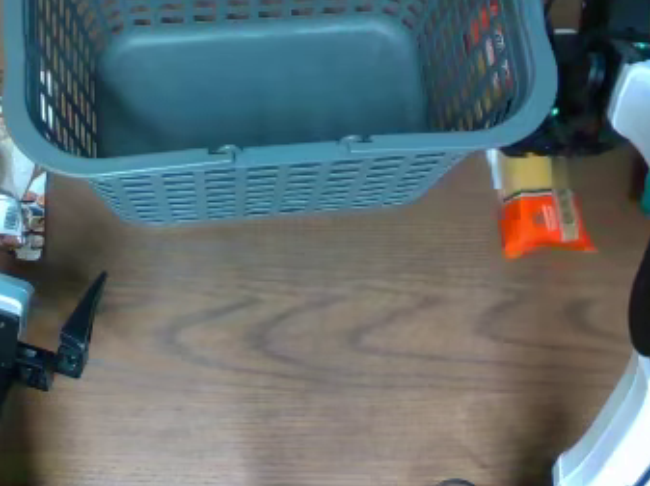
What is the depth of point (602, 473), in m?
0.632
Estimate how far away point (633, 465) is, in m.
0.613
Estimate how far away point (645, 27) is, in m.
0.763
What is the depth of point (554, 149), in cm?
87.4
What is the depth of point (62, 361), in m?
0.715
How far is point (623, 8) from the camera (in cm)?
76.6
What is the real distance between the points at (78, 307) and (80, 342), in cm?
3.5
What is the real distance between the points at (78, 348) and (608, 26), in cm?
52.6
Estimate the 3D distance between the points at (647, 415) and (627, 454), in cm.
4.6
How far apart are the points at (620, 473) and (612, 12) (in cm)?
38.7
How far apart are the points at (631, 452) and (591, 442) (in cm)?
4.9
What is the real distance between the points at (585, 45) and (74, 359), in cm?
52.5
